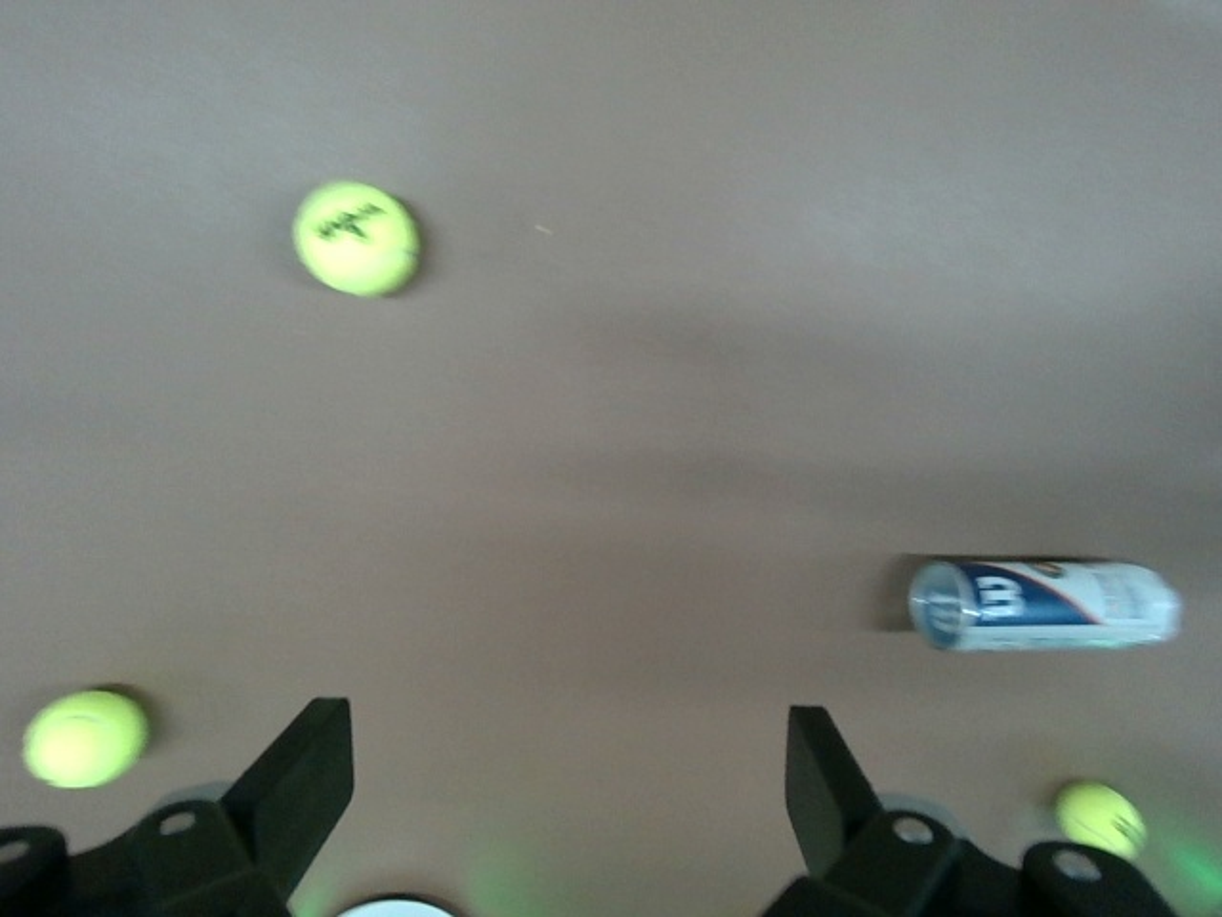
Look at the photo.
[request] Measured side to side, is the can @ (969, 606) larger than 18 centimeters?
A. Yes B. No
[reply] B
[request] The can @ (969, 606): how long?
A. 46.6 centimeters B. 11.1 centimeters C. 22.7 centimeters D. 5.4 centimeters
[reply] C
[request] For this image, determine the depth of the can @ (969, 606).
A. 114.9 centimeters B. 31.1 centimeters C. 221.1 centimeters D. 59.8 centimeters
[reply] D
